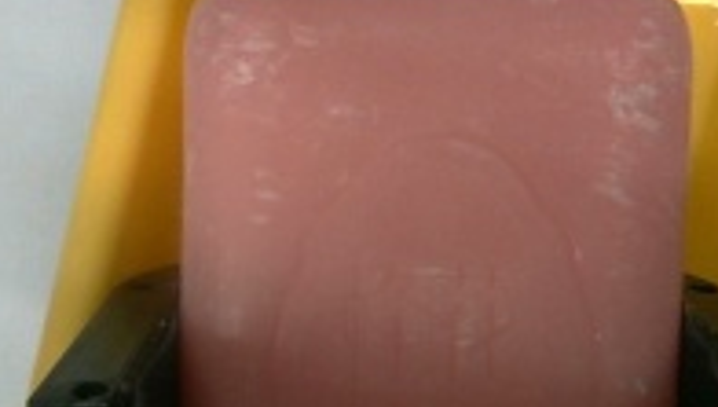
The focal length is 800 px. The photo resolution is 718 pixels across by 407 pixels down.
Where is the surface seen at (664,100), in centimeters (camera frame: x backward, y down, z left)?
(-7.1, -0.9, -2.6)

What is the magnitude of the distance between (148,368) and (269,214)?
0.017 m

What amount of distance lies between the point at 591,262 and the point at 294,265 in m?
0.026

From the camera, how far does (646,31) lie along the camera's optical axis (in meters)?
0.071

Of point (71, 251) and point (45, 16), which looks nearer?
point (71, 251)

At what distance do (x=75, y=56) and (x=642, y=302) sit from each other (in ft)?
0.326

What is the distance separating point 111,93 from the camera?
3.67 inches

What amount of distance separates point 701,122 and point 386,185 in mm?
66

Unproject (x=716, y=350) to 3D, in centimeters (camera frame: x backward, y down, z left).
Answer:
(-7.2, 1.3, -3.2)

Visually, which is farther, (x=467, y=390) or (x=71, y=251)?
(x=71, y=251)

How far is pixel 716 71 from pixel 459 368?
2.77 inches

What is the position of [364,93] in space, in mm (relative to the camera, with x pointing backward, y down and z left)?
(-71, -9, 0)

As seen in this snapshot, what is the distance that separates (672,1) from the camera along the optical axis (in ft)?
0.238

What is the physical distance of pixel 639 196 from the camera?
7.0 centimetres

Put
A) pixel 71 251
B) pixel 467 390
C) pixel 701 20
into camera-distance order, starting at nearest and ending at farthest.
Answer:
pixel 467 390
pixel 71 251
pixel 701 20

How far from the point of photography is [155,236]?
0.293 ft

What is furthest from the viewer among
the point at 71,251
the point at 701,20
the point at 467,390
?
the point at 701,20

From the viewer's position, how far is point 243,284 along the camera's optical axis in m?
0.070

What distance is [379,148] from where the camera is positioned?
7.0 cm

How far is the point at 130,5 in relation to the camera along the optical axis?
0.094 meters

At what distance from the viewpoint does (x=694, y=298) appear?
0.085 meters

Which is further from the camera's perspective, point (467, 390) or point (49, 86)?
point (49, 86)
